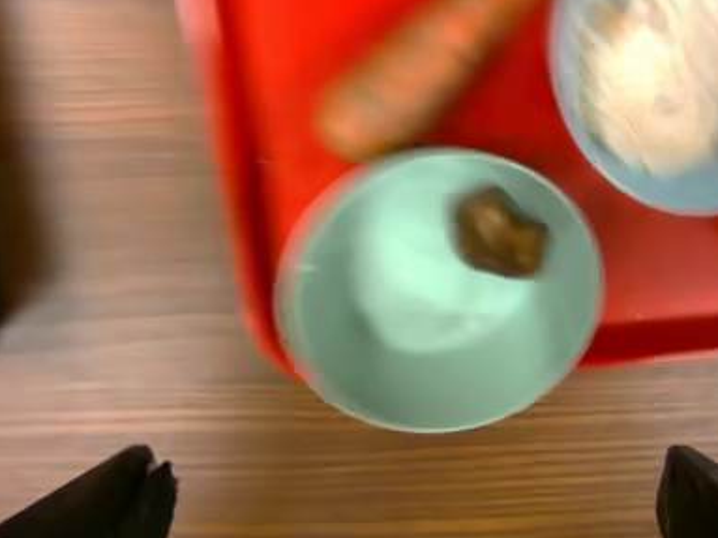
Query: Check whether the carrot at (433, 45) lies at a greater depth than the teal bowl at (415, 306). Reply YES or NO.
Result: NO
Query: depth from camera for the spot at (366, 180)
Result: 22.2 cm, roughly.
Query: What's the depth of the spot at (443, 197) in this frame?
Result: 24.1 cm.
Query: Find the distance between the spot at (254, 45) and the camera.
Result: It's 22.9 cm away.
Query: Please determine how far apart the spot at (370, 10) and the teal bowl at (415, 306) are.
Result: Best guess: 12.5 cm.
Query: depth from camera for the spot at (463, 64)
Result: 20.5 cm from the camera.
